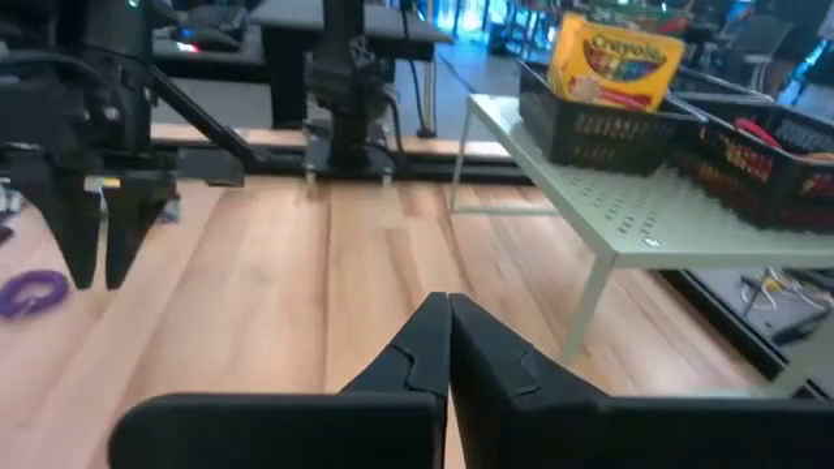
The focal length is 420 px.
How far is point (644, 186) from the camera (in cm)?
32.0
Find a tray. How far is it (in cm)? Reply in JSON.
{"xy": [593, 125], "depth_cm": 30.7}
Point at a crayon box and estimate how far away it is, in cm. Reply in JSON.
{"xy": [613, 61], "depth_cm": 31.6}
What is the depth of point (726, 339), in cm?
41.4
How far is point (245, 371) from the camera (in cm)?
31.9
